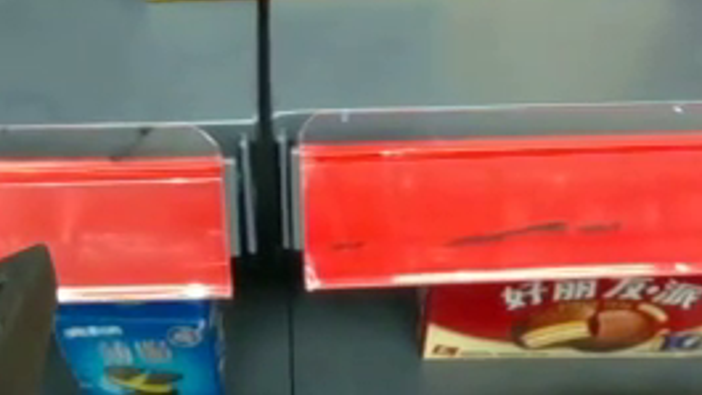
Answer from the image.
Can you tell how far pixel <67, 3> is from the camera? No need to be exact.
Roughly 26 cm.
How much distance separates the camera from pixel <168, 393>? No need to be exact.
About 55 cm from the camera.
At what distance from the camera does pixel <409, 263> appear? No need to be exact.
Looks like 23 cm.
